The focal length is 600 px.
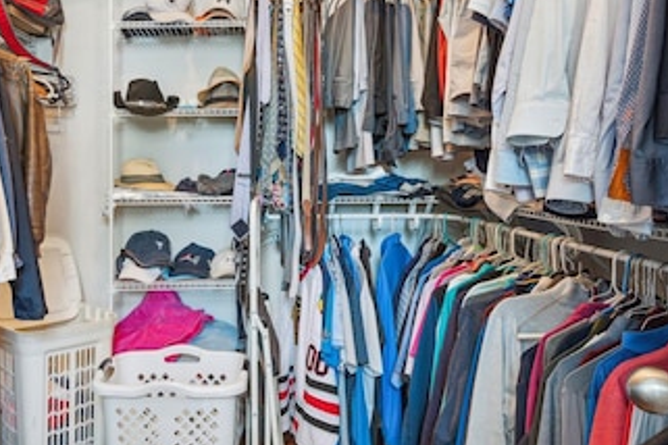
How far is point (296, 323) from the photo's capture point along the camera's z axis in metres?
2.19

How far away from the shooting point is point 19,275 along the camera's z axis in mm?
1430

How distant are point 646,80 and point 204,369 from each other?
165 cm

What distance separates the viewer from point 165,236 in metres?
2.37

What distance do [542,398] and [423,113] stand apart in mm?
1085

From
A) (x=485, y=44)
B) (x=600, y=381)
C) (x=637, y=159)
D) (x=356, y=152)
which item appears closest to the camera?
(x=637, y=159)

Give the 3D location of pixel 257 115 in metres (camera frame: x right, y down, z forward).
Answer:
(-0.26, -0.36, 1.94)

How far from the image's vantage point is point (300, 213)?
2049 mm

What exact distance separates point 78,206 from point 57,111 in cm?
41

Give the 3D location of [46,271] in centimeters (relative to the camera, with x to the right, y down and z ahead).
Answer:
(-110, 18, 218)

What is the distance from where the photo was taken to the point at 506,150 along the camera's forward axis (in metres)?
1.22

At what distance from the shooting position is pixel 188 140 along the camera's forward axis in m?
2.42

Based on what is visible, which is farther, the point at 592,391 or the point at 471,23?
the point at 471,23

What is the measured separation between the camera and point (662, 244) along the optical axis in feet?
5.11

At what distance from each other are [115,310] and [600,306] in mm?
1820

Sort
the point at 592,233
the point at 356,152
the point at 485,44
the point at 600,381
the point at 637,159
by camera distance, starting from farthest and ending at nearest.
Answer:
the point at 356,152
the point at 592,233
the point at 485,44
the point at 600,381
the point at 637,159

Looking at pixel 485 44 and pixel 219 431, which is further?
pixel 219 431

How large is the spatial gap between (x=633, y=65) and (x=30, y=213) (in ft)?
4.73

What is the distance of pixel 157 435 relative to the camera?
1857 mm

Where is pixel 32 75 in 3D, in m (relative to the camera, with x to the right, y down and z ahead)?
(-1.08, -0.53, 1.97)

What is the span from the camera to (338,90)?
81.7 inches

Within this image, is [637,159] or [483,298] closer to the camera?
[637,159]

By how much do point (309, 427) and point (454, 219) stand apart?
923mm
